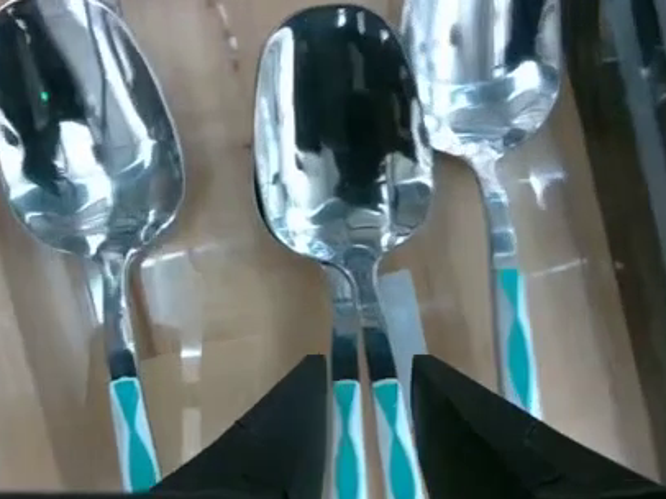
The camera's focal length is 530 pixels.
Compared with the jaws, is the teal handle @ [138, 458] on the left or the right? left
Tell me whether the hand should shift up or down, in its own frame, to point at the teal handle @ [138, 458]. down
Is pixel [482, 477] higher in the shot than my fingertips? no
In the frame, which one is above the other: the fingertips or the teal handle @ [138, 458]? the fingertips
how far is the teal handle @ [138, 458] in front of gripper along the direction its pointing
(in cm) 0.7
